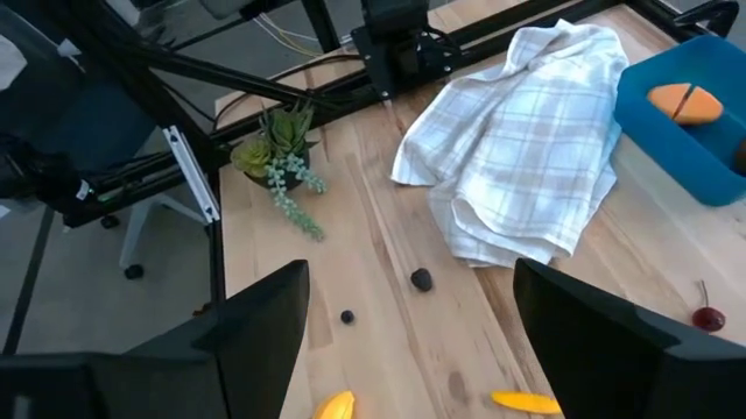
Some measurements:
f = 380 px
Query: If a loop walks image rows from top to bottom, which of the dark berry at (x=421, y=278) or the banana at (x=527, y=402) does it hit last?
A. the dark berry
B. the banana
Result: B
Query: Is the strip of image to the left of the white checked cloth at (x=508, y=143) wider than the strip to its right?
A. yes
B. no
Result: A
